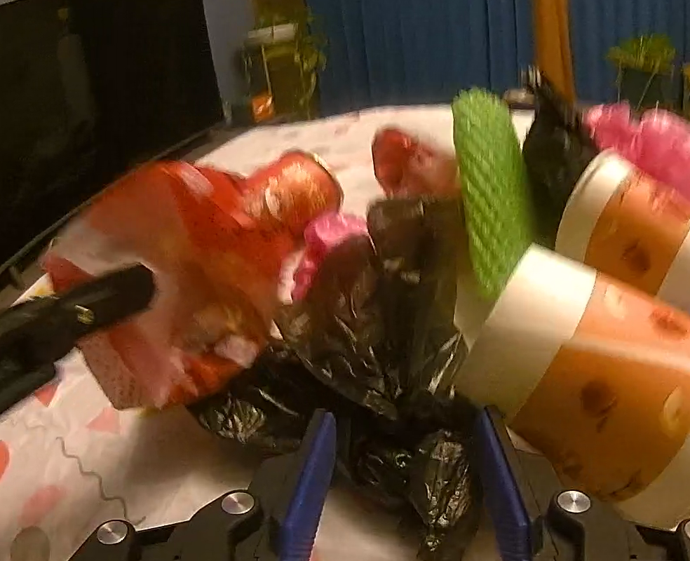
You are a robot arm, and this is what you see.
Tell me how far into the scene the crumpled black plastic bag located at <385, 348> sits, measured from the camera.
approximately 5.4 inches
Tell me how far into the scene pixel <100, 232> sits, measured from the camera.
approximately 5.1 inches
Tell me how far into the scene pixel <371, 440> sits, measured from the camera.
approximately 5.2 inches
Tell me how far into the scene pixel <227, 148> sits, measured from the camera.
approximately 25.8 inches
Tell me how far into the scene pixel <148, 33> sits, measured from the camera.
approximately 57.7 inches
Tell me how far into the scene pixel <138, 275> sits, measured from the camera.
approximately 5.3 inches
